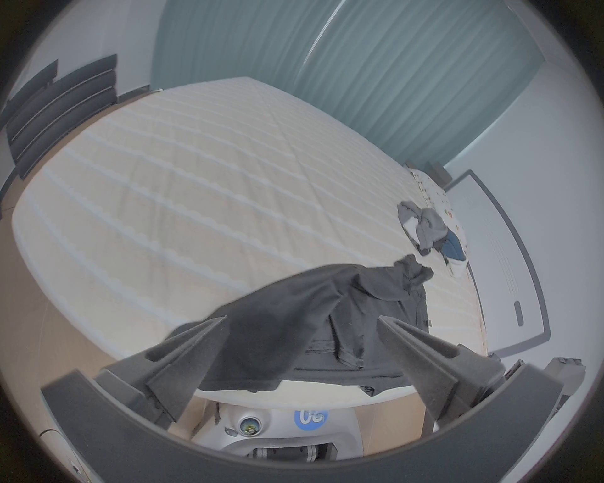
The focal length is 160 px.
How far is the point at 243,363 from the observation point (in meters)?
0.169

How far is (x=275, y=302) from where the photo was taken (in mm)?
228

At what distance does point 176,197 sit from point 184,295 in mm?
169

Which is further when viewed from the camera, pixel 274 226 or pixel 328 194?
pixel 328 194

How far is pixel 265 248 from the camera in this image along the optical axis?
0.883 ft

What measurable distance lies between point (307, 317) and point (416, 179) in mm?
1415

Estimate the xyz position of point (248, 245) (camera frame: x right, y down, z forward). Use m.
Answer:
(-0.086, 0.007, 0.258)

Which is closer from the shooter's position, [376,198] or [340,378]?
[340,378]

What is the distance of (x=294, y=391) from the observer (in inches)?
6.98

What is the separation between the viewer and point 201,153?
304 millimetres

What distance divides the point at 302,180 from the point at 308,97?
1271 millimetres

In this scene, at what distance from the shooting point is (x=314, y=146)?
1.804 ft

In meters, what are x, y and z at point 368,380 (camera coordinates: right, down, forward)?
(0.118, 0.243, 0.217)

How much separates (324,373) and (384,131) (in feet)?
5.694

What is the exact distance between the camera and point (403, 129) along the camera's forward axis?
1.149 meters

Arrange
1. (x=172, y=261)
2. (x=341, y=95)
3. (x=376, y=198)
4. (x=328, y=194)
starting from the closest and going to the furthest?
(x=172, y=261), (x=328, y=194), (x=376, y=198), (x=341, y=95)

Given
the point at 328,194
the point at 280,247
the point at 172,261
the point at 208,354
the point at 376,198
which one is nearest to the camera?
the point at 208,354

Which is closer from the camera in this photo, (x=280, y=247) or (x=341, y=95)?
(x=280, y=247)

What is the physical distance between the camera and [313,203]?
37.6 cm

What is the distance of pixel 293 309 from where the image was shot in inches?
9.24

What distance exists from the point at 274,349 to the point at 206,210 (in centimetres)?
24.2

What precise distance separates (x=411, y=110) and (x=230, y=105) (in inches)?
57.56

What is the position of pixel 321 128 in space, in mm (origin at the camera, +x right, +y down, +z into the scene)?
(104, -562, 707)
